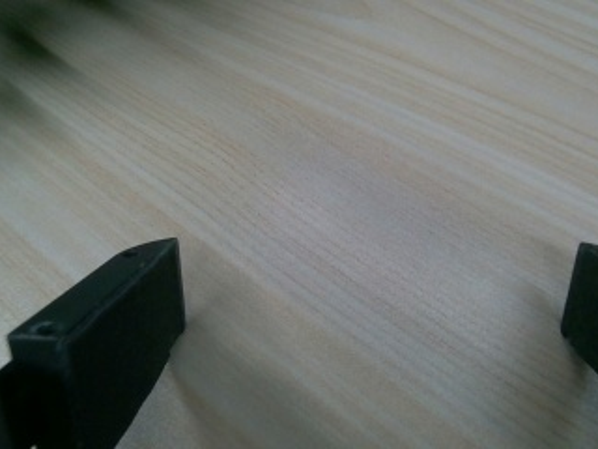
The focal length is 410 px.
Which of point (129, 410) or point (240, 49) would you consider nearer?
point (129, 410)

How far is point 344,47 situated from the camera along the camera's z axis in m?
0.143

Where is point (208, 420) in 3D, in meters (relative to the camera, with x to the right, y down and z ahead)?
(-0.020, 0.043, 0.091)

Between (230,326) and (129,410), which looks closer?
(129,410)

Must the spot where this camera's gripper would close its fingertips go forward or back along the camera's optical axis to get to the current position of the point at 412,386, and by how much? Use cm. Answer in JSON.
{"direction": "back", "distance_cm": 2.1}

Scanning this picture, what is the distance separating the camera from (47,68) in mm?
147

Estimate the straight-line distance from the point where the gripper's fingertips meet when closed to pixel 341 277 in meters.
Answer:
0.012

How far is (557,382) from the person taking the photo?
88 mm

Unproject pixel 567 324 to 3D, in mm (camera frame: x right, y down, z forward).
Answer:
(63, 23, 90)

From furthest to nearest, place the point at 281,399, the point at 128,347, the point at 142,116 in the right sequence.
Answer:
the point at 142,116 > the point at 281,399 > the point at 128,347

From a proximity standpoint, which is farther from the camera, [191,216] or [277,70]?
[277,70]

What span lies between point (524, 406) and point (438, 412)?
0.019 meters

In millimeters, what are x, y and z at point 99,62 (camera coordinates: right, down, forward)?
(-69, -57, 147)

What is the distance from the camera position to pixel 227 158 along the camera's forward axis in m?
0.124

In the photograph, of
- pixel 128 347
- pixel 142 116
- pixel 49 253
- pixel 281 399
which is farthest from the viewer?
pixel 142 116

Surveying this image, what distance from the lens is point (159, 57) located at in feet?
0.481

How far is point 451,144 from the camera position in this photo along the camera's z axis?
121mm

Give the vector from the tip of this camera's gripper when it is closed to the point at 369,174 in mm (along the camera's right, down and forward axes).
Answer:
(3, -21, 6)

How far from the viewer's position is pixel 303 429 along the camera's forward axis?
0.089 meters

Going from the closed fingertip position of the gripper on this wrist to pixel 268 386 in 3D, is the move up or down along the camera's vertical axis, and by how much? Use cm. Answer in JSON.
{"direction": "down", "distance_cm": 3.0}

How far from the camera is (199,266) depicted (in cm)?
10.9

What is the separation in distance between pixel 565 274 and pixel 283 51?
0.114 metres

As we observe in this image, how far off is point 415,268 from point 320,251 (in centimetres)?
2.5

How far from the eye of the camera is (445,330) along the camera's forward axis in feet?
0.314

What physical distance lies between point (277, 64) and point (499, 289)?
101mm

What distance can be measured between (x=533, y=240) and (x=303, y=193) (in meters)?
0.064

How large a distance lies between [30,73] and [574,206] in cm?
18.0
